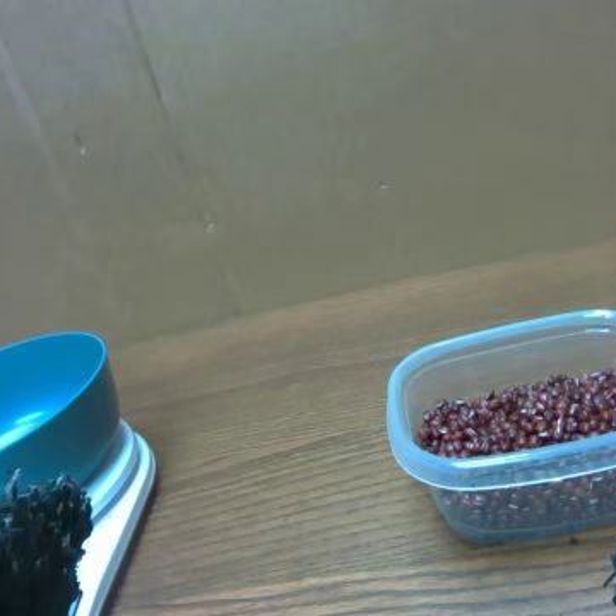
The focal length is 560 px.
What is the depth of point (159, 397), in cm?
52.4
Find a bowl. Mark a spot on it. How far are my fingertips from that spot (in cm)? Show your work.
Where the fingertips would meet: at (362, 509), depth ≈ 9.5 cm
Bowl: at (560, 488), depth ≈ 26.1 cm
Forward = object depth - fingertip depth = 26.1 - 9.5 = 16.6 cm
Right of the fingertips ≈ 9.3 cm
Down from the fingertips ≈ 5.2 cm
Total distance = √(forward² + right² + down²) = √(16.6² + 9.3² + 5.2²) = 19.7 cm
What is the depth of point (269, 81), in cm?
54.0
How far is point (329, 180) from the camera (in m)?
0.583
